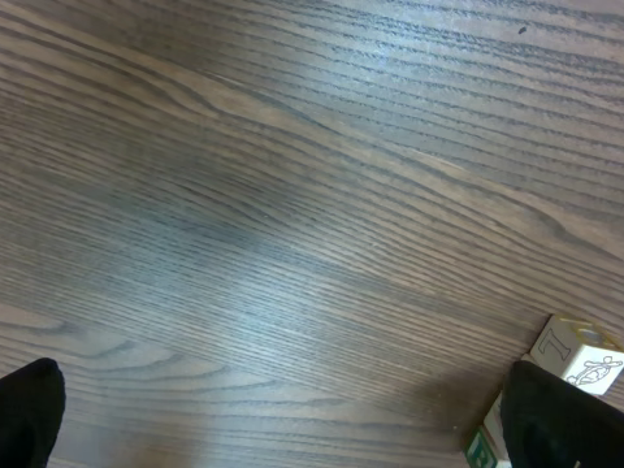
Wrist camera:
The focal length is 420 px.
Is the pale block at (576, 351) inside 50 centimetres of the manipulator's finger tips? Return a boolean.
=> true
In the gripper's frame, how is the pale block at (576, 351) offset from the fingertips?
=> right: 16.5 centimetres, down: 8.6 centimetres, forward: 10.7 centimetres
